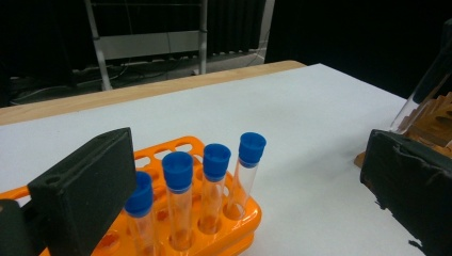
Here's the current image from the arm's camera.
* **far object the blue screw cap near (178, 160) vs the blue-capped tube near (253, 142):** blue-capped tube
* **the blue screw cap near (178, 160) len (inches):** 0.8
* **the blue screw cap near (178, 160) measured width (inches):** 0.6
